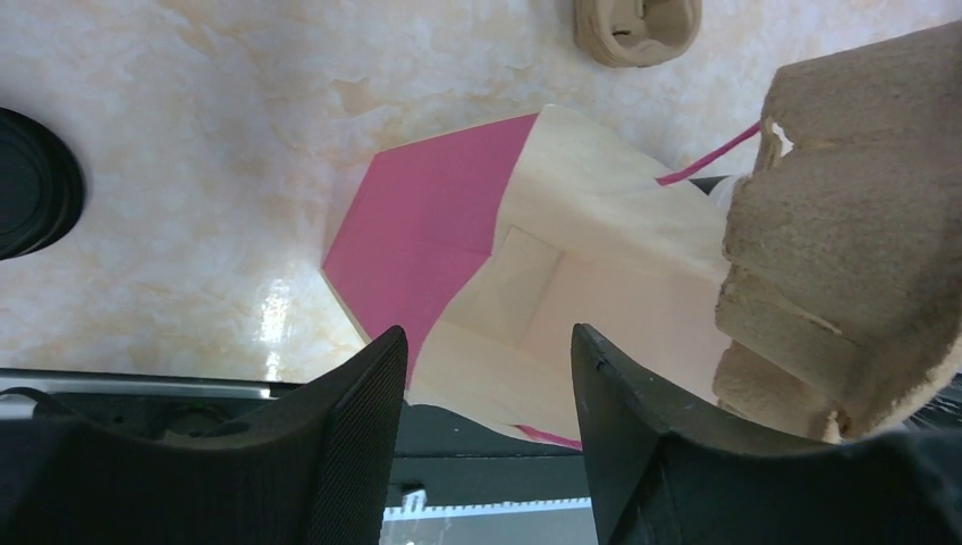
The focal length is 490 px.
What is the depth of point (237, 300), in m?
0.385
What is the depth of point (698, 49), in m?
0.513
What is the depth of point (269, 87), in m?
0.365
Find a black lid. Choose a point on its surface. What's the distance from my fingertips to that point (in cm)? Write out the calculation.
Where the fingertips would meet: pixel (488, 336), depth ≈ 14.9 cm
Black lid: pixel (41, 175), depth ≈ 28.7 cm
Forward = object depth - fingertip depth = 28.7 - 14.9 = 13.8 cm
Right of the fingertips ≈ -26.5 cm
Down from the fingertips ≈ -7.7 cm
Distance = √(forward² + right² + down²) = √(13.8² + (-26.5)² + (-7.7)²) = 30.9 cm
